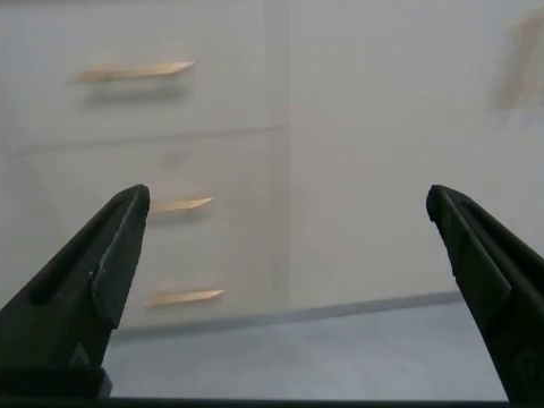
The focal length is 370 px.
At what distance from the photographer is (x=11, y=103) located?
21.23 inches

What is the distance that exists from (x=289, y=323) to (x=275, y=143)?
51.2 centimetres

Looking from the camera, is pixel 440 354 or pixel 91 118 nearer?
pixel 91 118

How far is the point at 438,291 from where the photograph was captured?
978 mm

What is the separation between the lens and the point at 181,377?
0.850 meters

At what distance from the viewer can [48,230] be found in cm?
68.0

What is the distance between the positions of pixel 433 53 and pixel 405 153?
0.179 m

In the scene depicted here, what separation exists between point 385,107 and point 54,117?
0.533m

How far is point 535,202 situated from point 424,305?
1.179ft

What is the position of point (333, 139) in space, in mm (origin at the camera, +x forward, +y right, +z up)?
(658, 109, 113)

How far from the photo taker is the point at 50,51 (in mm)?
508

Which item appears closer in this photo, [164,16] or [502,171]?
[164,16]

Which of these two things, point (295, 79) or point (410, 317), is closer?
point (295, 79)

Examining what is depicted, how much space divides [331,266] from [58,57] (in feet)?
2.147

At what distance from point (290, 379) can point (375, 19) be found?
0.737 metres

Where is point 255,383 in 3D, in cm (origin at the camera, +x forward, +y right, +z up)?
(83.3, -3.6, -40.4)

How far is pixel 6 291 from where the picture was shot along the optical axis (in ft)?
2.495

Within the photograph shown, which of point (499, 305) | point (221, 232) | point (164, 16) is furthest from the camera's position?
point (221, 232)

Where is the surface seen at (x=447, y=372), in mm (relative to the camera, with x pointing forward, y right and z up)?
(849, 399, -383)

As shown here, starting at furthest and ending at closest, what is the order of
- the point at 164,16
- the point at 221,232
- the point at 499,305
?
the point at 221,232, the point at 164,16, the point at 499,305

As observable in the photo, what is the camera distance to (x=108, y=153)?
608 mm

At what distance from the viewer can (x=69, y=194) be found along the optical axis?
2.107 ft

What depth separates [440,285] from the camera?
96.0 cm
